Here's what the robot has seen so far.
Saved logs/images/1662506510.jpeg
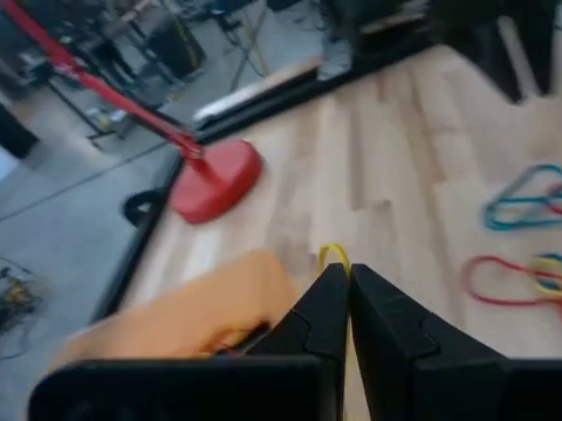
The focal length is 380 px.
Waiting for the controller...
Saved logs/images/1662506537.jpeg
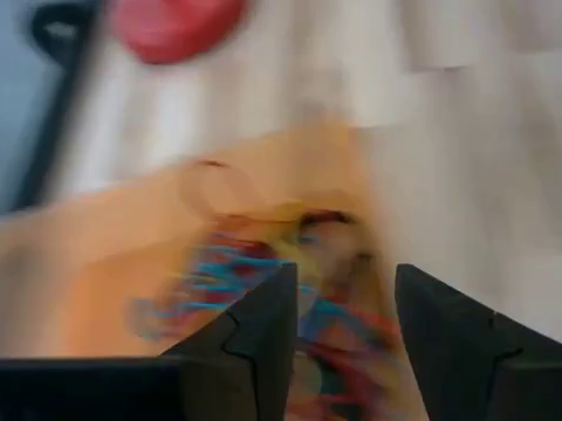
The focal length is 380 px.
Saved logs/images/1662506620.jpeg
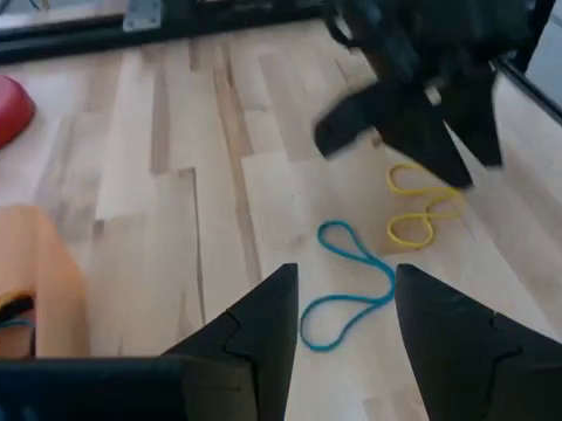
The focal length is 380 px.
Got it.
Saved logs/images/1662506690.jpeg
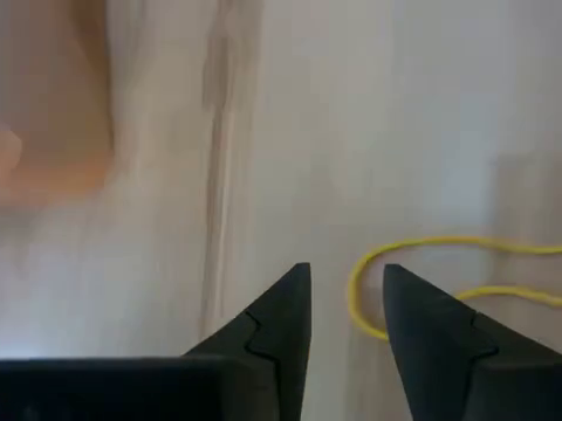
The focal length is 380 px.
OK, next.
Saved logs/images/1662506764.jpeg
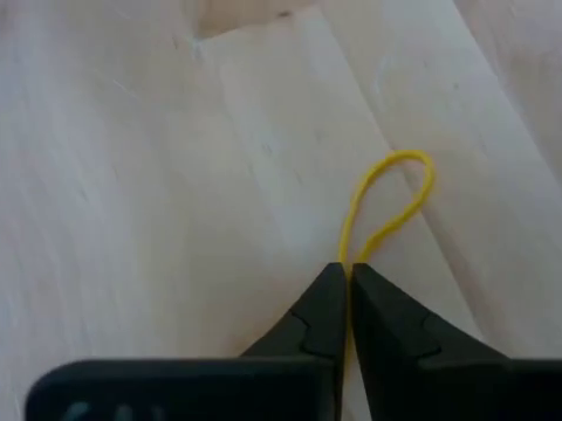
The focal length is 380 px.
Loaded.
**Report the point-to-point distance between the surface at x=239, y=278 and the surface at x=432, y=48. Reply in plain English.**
I'd say 9.0 cm.

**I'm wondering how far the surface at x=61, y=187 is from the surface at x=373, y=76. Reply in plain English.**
My estimate is 9.3 cm.

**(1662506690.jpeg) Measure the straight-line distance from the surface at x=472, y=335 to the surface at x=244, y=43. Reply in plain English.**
About 12.9 cm apart.

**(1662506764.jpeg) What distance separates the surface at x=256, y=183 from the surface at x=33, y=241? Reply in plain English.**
approx 5.9 cm

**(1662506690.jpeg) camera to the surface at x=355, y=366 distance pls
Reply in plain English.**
About 12.3 cm.

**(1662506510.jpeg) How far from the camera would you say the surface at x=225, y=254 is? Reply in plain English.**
I'd say 45.1 cm.

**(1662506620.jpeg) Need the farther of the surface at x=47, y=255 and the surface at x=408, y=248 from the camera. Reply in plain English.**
The surface at x=408, y=248, by depth.

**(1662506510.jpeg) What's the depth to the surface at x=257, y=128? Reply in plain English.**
Somewhere near 64.0 cm.

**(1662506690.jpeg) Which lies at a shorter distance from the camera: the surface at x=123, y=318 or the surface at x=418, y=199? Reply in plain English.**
I'd say the surface at x=418, y=199.

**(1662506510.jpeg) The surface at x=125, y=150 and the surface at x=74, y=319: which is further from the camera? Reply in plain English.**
The surface at x=125, y=150.

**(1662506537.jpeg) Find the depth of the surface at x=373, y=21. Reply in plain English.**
Depth: 32.0 cm.

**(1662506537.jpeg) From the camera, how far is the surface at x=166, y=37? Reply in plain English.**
Estimated at 35.6 cm.

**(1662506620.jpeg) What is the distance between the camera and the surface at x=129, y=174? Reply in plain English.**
36.4 cm from the camera.

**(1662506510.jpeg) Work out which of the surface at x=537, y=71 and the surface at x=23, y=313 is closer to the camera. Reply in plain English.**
I'd say the surface at x=537, y=71.

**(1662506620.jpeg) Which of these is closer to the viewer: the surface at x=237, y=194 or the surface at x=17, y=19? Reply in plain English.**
That's the surface at x=237, y=194.

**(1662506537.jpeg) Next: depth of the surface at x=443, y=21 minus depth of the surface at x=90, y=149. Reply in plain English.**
I'd say -6.2 cm.

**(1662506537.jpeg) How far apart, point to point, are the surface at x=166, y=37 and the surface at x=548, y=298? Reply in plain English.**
Around 36.3 cm.

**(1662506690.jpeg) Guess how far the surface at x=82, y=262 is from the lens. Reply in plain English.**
The depth is 15.7 cm.

